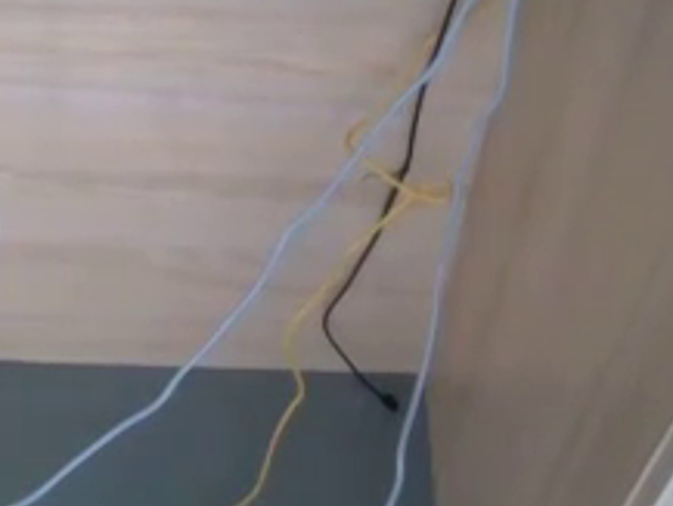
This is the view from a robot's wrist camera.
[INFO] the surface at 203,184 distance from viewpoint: 111.6 cm.
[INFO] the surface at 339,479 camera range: 125.0 cm.
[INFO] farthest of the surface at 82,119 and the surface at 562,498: The surface at 82,119.
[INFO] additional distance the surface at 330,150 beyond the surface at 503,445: 16.2 cm.
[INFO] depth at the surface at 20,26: 97.4 cm.
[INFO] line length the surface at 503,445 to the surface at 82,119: 52.1 cm.
